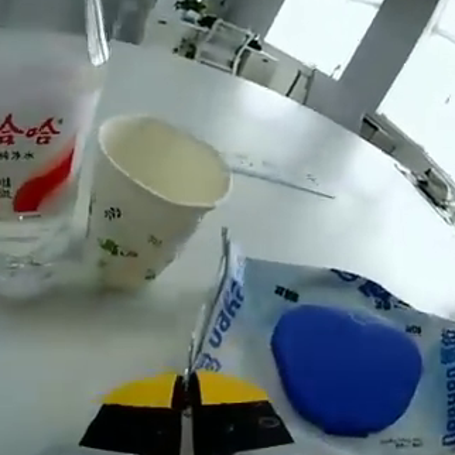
The estimate for the length of the paper cup is 8.9cm.
As the crow flies, the thin flat strip seen at [283, 174] to the paper cup seen at [147, 198] is 31.6cm.
Seen from the camera, the paper cup lies at a depth of 11.4cm.
